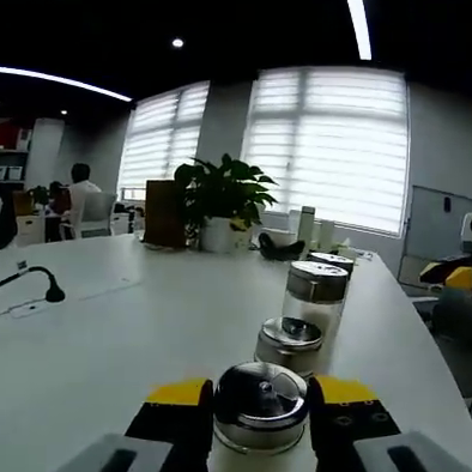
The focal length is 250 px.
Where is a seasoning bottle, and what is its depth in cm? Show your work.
Pixel: (288, 340)
Edge pixels: (259, 332), (316, 353)
Apparent size = sqrt((316 - 259)^2 + (353 - 332)^2) = 61 px
True size ≈ 3.9 cm
Depth = focal length * true size / apparent size = 250 * 3.9 / 61 = 16.0 cm
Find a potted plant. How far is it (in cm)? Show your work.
Pixel: (227, 194)
Edge pixels: (182, 208), (274, 197)
Apparent size = sqrt((274 - 182)^2 + (208 - 197)^2) = 93 px
True size ≈ 33.3 cm
Depth = focal length * true size / apparent size = 250 * 33.3 / 93 = 89.5 cm
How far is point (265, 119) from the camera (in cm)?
239.7
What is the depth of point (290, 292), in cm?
21.1
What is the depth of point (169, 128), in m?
2.979
